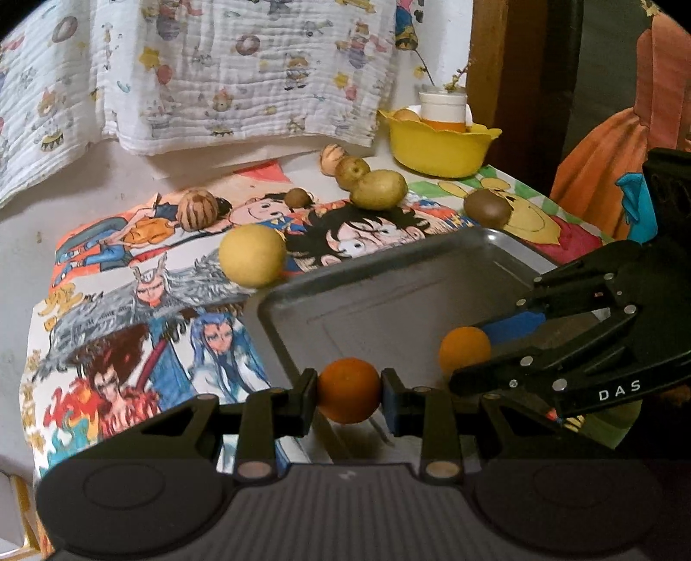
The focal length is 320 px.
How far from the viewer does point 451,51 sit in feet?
1.671

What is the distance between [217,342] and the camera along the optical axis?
0.219m

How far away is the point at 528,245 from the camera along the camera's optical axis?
1.053 feet

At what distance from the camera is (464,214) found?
41.6cm

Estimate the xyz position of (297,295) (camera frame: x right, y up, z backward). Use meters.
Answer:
(-0.043, 0.003, -0.264)

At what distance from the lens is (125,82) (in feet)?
0.747

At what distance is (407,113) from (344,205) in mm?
245

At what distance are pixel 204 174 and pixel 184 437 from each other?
1.470ft

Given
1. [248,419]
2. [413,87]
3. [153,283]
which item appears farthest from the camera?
[413,87]

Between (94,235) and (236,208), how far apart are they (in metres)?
0.207

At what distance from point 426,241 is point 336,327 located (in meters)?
0.145

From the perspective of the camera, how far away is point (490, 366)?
0.515 ft

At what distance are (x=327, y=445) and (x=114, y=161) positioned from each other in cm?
44.3

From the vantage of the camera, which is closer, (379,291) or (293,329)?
(293,329)

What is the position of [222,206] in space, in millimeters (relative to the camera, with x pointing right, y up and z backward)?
(-174, 128, -404)

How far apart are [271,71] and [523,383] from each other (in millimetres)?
477

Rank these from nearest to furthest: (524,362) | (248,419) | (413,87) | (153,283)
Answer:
(248,419), (524,362), (153,283), (413,87)

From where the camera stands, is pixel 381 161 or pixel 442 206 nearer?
pixel 442 206

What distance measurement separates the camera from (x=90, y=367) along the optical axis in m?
0.176

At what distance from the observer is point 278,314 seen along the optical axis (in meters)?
0.251

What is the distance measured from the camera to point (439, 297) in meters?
0.275

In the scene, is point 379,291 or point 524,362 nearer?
point 524,362

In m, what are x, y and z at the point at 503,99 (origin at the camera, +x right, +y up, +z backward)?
(0.317, 0.409, -0.505)
